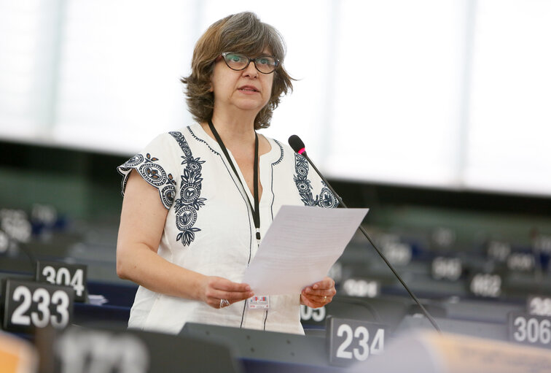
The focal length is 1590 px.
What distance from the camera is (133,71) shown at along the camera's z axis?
57.8 feet

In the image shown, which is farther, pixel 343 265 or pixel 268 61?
pixel 343 265

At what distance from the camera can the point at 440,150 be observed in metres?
18.6

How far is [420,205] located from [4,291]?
52.9 ft

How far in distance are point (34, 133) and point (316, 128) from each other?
3.35 m

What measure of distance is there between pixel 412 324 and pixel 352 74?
1385 centimetres

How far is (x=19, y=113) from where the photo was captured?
1697cm

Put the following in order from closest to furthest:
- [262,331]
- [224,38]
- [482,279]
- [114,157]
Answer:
[262,331] < [224,38] < [482,279] < [114,157]

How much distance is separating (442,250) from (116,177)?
16.4ft

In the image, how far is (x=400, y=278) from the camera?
3.82m

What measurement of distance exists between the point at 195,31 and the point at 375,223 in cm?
352

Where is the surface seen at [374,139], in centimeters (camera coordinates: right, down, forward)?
(115, -55, 1848)

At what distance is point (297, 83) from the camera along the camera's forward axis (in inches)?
693

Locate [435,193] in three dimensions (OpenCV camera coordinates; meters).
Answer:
(1.96, 0.09, 19.44)

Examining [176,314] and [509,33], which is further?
[509,33]

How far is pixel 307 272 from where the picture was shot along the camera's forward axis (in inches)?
144

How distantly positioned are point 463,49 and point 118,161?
4.27 meters

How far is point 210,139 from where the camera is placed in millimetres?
4113

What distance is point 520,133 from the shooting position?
18.6 meters

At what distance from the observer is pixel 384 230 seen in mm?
19328

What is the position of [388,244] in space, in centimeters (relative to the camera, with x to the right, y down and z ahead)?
(104, 53, 1471)

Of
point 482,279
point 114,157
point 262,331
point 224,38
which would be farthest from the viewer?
point 114,157

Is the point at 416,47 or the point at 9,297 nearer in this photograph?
the point at 9,297
